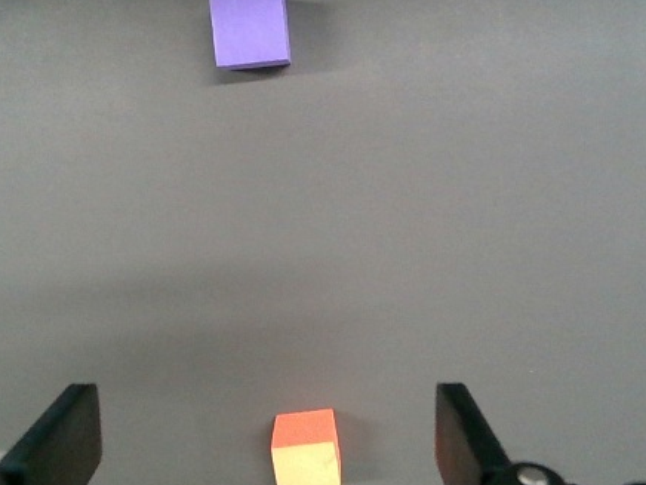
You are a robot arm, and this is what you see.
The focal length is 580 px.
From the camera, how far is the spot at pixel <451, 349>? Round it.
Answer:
60 cm
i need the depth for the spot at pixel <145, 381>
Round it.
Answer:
61 cm
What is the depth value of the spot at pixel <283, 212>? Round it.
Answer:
56 cm
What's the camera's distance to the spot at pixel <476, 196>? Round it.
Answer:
56 cm
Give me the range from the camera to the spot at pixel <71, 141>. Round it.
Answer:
55 cm
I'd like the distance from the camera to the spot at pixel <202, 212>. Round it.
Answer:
56 cm
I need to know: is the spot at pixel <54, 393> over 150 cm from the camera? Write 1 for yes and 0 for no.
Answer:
0
